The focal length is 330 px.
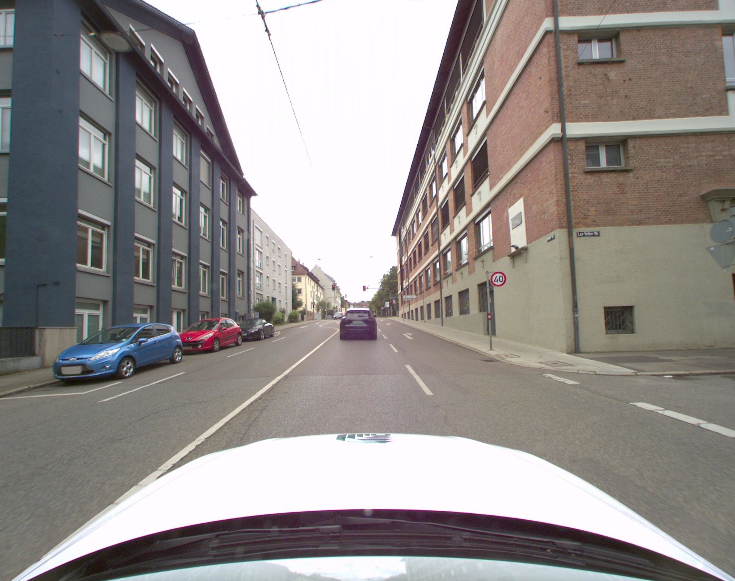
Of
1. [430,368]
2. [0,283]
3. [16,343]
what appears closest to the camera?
[430,368]

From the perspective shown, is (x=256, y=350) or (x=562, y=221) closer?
(x=562, y=221)

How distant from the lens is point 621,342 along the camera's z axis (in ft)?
35.3

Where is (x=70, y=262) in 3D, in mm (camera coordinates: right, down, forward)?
(-10497, -953, 11479)

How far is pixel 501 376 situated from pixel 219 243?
22.1 metres

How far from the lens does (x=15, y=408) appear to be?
5.98m

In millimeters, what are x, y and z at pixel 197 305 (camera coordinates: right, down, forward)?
(-10581, 950, 20327)

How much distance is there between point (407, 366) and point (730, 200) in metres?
12.0

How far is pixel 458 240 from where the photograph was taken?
23222mm

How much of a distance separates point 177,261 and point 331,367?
48.2 feet

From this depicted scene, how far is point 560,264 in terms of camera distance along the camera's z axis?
36.4ft

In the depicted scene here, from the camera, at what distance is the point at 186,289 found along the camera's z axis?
19.4 m

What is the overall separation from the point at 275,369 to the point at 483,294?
1344 cm

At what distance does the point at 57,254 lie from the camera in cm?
1112

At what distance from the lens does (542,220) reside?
1220 cm

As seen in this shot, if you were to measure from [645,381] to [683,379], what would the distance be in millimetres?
1057

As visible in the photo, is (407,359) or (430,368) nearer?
(430,368)

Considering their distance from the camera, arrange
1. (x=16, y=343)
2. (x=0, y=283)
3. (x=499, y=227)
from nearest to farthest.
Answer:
(x=16, y=343) < (x=0, y=283) < (x=499, y=227)

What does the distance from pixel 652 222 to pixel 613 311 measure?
314 cm

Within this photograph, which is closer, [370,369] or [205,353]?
[370,369]

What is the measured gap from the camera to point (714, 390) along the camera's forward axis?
5851mm

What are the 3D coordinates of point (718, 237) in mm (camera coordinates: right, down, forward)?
(9145, -1355, 9009)

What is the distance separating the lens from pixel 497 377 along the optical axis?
7.36 meters
